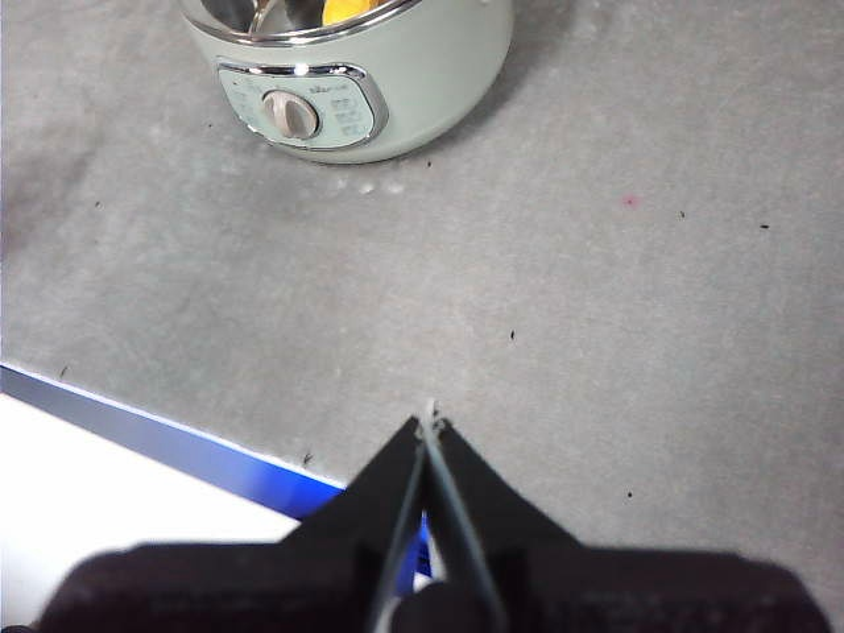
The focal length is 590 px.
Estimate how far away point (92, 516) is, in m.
0.406
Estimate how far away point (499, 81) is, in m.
0.499
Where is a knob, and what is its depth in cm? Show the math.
Location: (288, 111)
Edge pixels: (274, 91), (310, 136)
Size in the image = √((310 − 274)² + (136 − 91)²) = 58 px
Physical size ≈ 3.8 cm
Distance = focal length × physical size ÷ size in the image = 590 × 3.8 ÷ 58 = 38.7 cm
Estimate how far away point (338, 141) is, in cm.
43.7
